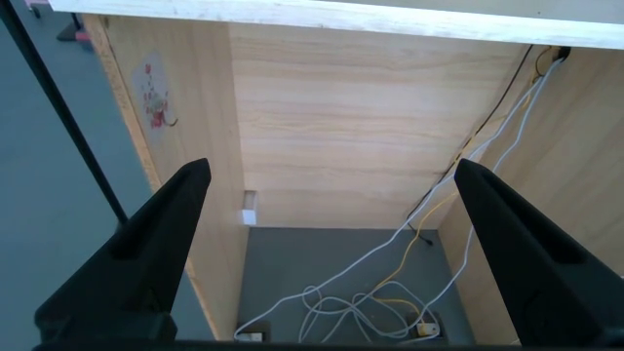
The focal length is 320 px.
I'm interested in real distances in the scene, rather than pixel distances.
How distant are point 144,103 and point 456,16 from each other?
266 millimetres

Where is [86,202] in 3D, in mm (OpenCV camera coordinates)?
(-832, 69, 1215)

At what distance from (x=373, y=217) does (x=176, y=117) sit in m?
0.95

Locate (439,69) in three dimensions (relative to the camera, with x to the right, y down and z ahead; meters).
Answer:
(0.314, -0.281, 0.817)

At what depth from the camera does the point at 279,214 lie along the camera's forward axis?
46.87 inches

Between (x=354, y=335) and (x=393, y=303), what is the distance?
0.560 feet

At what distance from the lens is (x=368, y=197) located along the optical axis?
1152 millimetres

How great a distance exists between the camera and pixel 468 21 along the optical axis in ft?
0.70

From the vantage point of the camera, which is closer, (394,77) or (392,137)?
(394,77)

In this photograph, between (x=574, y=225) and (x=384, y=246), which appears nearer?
(x=574, y=225)

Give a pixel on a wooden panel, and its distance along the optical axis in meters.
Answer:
(340, 127), 0.925 meters

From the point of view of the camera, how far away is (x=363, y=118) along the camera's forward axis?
35.71 inches

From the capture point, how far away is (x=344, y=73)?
0.81 meters

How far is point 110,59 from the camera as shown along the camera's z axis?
24.5 cm

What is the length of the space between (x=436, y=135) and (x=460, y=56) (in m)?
0.24

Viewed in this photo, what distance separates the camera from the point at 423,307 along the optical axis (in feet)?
3.63

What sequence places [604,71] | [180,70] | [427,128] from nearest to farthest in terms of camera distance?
1. [180,70]
2. [604,71]
3. [427,128]

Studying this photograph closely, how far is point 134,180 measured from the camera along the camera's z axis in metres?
1.30
